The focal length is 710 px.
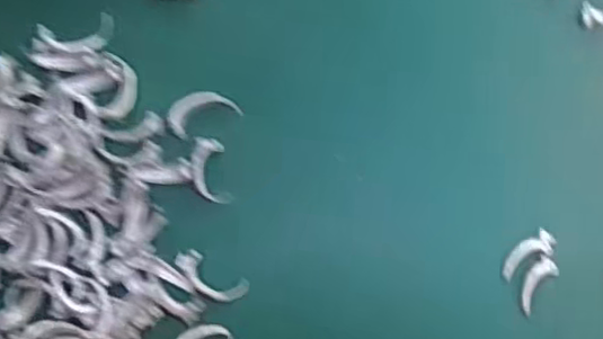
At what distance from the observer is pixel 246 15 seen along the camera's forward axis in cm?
26.0

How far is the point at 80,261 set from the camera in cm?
24.2

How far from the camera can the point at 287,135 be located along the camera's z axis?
253mm

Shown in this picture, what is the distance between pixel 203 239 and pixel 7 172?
65 mm

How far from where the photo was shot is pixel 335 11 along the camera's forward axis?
0.261m

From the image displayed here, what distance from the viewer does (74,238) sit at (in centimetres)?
24.4

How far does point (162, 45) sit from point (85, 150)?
0.146 feet

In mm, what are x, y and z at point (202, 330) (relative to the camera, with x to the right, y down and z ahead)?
(-32, 53, 239)

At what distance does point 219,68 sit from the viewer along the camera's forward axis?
0.256 meters

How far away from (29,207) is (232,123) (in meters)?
0.071

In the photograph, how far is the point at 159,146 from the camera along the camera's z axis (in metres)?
0.248

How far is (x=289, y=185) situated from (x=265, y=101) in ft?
0.099

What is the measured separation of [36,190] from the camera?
0.244 metres

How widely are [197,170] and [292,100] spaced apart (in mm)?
41

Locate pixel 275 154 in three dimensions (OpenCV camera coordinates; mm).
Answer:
(-8, -5, 252)

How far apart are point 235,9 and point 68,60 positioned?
5.8 cm

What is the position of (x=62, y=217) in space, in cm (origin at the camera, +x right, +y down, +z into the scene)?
(-7.7, 1.6, 24.5)

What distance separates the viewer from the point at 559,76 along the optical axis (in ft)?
0.826
